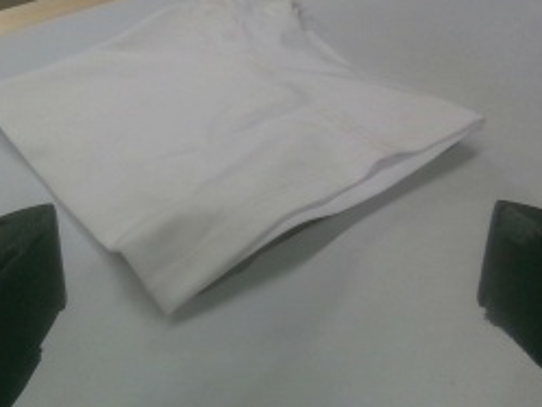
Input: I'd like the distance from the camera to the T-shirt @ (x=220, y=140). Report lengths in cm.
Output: 25.5 cm
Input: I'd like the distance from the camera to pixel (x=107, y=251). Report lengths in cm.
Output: 19.5 cm
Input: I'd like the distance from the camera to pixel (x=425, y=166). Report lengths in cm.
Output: 25.1 cm
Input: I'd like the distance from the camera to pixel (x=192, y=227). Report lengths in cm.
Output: 20.3 cm
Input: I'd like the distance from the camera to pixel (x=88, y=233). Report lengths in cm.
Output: 20.1 cm
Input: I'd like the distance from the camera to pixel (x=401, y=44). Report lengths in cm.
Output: 35.0 cm
